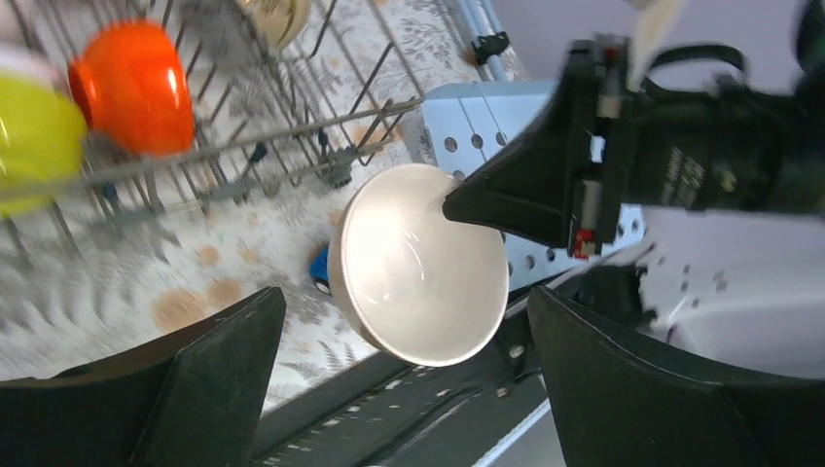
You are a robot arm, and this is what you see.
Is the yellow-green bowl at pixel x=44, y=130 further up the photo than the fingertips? Yes.
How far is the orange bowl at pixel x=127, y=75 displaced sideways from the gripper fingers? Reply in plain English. The TCP must translate sideways to align with the orange bowl at pixel x=127, y=75, by 8 inches left.
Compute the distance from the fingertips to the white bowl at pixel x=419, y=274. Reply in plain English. The gap between the jaw tips and the white bowl at pixel x=419, y=274 is about 5 inches.
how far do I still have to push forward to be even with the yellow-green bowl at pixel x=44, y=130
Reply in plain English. In the gripper's forward direction, the gap from the tips to the yellow-green bowl at pixel x=44, y=130 measures 6 inches.
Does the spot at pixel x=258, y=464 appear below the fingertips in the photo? Yes.
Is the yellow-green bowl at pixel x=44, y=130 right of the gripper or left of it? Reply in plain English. To bring the tool in line with the yellow-green bowl at pixel x=44, y=130, nudge it left.
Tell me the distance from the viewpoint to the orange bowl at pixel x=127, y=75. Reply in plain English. From where the picture was taken, the orange bowl at pixel x=127, y=75 is about 12 inches away.
